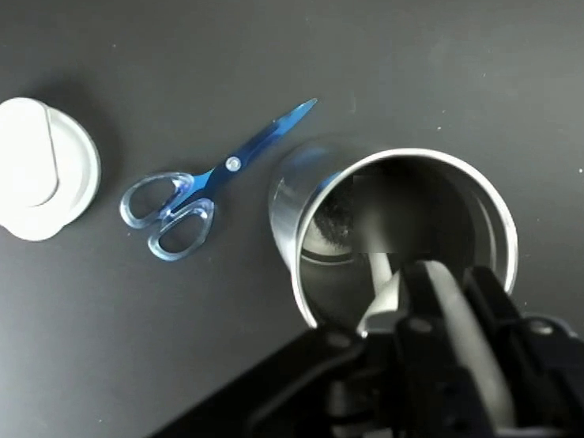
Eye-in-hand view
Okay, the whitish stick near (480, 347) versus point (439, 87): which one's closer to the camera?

The whitish stick near (480, 347)

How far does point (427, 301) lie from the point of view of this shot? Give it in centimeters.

14.0 cm

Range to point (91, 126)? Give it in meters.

0.424 m

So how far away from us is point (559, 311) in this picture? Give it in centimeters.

46.1 cm

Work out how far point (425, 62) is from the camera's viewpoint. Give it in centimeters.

42.9 cm

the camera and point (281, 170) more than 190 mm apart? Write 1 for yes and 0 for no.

1

